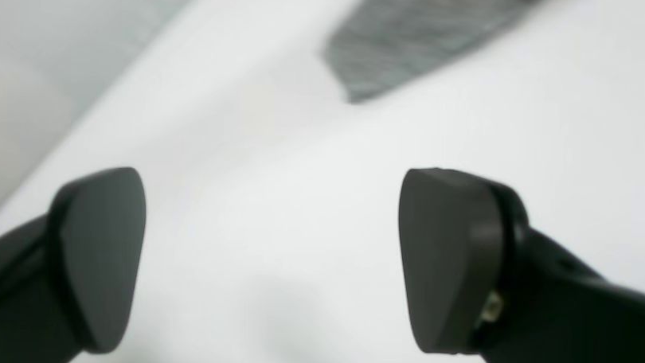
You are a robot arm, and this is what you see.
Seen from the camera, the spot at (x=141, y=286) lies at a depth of 30.1 centimetres.
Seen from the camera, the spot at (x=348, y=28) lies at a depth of 33.4 centimetres.
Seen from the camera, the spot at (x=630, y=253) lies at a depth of 21.3 centimetres.
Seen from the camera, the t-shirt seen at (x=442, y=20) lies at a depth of 30.8 centimetres.
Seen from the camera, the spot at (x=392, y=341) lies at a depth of 22.7 centimetres.
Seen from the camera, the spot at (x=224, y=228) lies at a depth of 30.6 centimetres.
